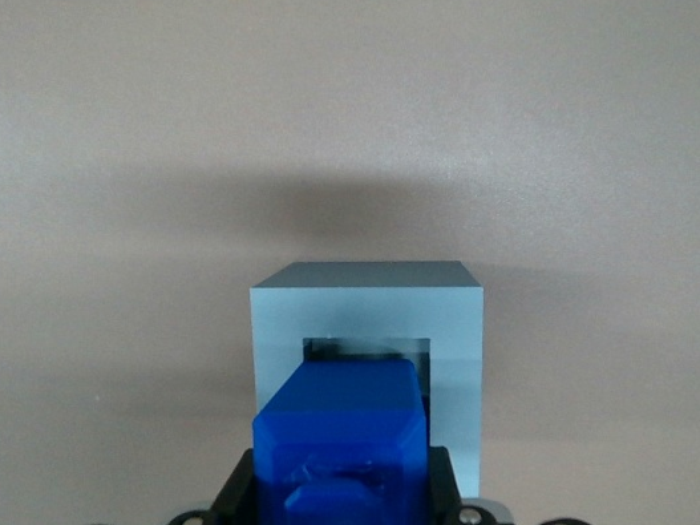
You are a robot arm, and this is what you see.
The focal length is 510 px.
Report the depth value at the spot at (130,221).
A: 9.0 cm B: 19.4 cm C: 28.4 cm D: 13.2 cm
Answer: C
What distance is there between the spot at (377,192) and the spot at (385,505)?
A: 31.5 cm B: 17.7 cm
Answer: B
Depth reading at the spot at (468,153)?
A: 7.0 cm B: 13.6 cm C: 3.6 cm D: 26.6 cm
Answer: D
Give me the range from the camera to the spot at (385,505).
A: 8.5 cm B: 18.1 cm C: 5.8 cm D: 12.4 cm
Answer: D
Guess how far the spot at (695,360) is from the lens.
A: 43.0 cm B: 69.4 cm C: 112.1 cm D: 26.6 cm
Answer: D
More than 53 cm between the camera and the spot at (377,192)?
A: No B: Yes
Answer: A
Does the gap between the lens and the spot at (81,431) exceed 10 cm?
A: No B: Yes
Answer: B
